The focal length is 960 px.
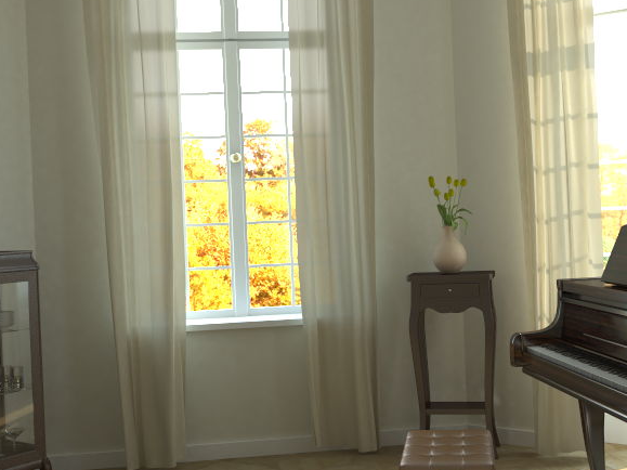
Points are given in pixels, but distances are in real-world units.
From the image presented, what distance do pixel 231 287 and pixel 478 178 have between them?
179cm

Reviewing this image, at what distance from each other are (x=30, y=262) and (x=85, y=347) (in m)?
0.89

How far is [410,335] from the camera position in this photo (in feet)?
19.2

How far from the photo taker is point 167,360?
581cm

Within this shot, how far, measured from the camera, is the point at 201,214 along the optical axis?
642 centimetres

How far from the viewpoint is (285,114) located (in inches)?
254

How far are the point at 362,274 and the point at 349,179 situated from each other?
601 mm

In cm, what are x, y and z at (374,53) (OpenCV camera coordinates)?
(39, -118, 620)

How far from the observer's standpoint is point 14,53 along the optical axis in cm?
590

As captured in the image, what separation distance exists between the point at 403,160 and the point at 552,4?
136 cm

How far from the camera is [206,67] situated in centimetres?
640

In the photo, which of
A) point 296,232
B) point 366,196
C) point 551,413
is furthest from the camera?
point 296,232

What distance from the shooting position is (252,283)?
646 centimetres

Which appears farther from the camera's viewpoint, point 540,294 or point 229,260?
point 229,260

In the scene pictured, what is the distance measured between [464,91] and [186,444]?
2.87 m

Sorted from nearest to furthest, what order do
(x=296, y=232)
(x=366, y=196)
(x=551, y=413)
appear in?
(x=551, y=413), (x=366, y=196), (x=296, y=232)

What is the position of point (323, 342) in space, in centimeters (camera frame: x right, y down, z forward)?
(6, 68, 612)

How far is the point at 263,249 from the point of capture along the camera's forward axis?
646 cm

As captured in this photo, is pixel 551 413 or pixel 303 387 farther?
pixel 303 387

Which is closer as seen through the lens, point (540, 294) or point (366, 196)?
point (540, 294)

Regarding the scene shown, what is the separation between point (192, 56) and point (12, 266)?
77.0 inches

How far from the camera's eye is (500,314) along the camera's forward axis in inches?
241

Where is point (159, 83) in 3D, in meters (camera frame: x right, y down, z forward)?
(-0.93, -0.91, 5.83)
